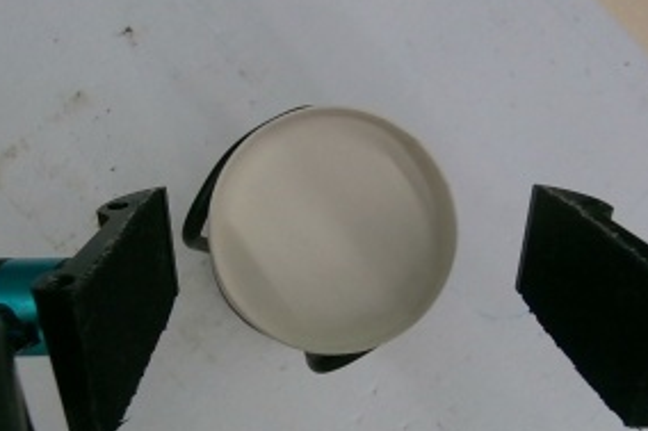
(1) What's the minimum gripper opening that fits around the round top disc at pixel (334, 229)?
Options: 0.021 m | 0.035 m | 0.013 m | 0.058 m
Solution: 0.058 m
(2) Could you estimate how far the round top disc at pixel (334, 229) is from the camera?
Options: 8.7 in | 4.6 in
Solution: 4.6 in
